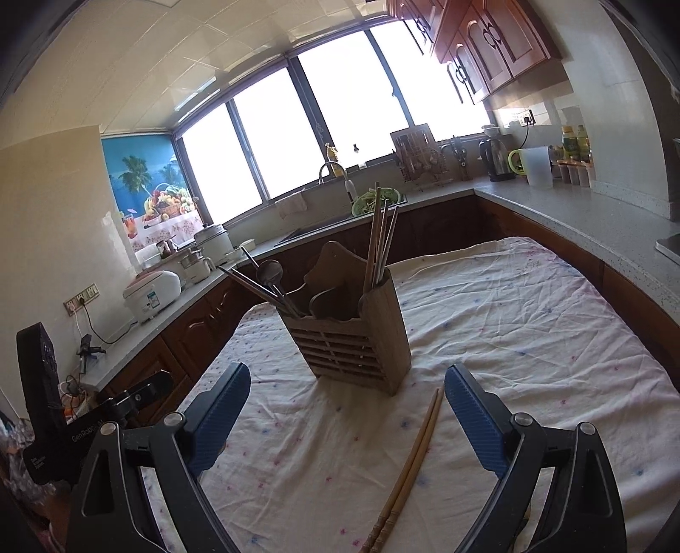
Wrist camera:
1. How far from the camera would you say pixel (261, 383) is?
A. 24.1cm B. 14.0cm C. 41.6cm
C
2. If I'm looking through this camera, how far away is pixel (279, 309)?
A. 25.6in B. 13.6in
B
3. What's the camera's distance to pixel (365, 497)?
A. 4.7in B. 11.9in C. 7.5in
C
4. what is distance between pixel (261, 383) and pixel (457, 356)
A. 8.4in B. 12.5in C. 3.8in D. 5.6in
B
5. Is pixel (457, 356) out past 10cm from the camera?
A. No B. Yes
B
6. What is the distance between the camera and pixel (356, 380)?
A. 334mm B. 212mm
A
